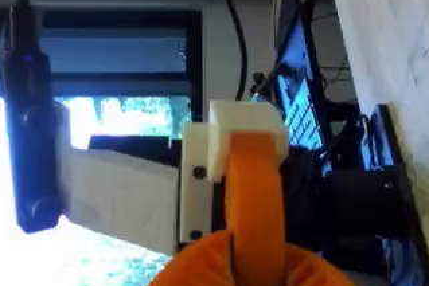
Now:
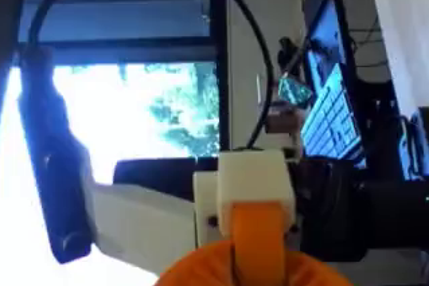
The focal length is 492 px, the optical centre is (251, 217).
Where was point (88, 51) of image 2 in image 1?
[69, 84]
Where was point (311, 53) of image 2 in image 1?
[281, 77]
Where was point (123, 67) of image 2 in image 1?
[101, 104]
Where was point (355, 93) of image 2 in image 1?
[322, 108]
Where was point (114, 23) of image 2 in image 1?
[92, 56]
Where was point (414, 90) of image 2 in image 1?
[374, 90]
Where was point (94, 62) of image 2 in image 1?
[75, 94]
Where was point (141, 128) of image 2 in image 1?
hidden
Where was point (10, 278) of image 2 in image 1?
out of view
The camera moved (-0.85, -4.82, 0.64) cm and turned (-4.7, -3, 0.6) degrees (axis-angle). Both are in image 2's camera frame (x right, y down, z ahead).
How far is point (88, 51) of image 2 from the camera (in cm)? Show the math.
Match in image 1: (69, 84)
Lens distortion: small
Corrected for the turn = (69, 84) rotated by (4.7, 3, -0.6) degrees = (92, 44)
Shift in y = 44 - 51 = -7 px, too small to triangulate
Estimated depth: about 273.4 cm
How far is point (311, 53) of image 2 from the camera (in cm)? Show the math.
Match in image 1: (281, 77)
Lens distortion: small
Corrected for the turn = (281, 77) rotated by (4.7, 3, -0.6) degrees = (306, 31)
Shift in y = 31 - 53 = -22 px
Pixels from centre = 31 - 217 = -186 px
Depth = (focal length * move down - pixels from centre * move ahead) / shift = (492 * (-4.82) - (-186) * 0.64) / (-22) = (-2371.44 - (-119.04)) / (-22) = -2252.4 / (-22) = 102.4 cm
